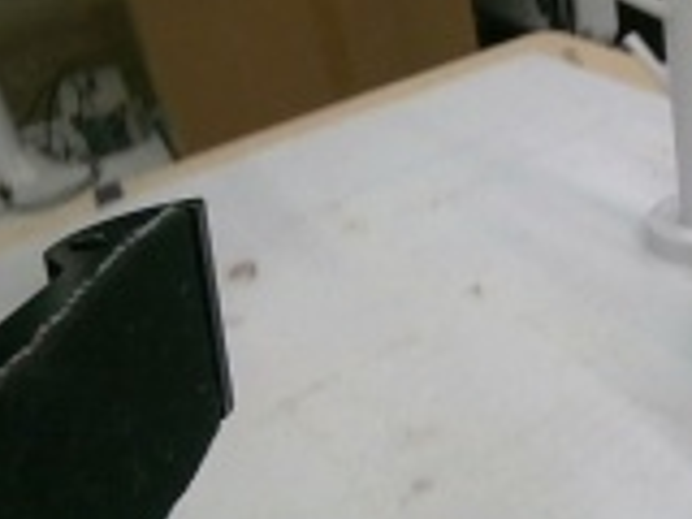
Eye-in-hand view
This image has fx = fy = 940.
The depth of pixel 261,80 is 2150 millimeters.
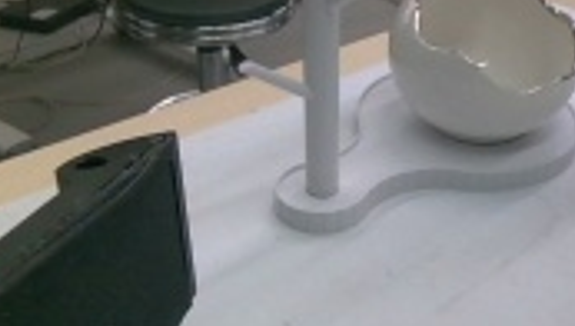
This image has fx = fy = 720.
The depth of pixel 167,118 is 579 millimeters.
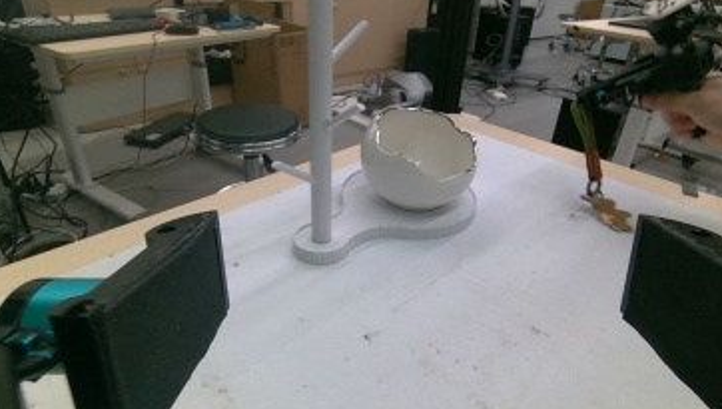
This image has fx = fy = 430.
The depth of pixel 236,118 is 1356 millimeters.
